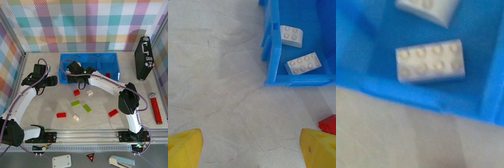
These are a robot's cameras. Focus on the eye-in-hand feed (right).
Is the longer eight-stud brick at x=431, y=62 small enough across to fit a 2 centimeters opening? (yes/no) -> No
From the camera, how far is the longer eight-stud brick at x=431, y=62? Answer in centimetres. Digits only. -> 23.2
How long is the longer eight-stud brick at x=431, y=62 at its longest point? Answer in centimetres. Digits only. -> 6.4
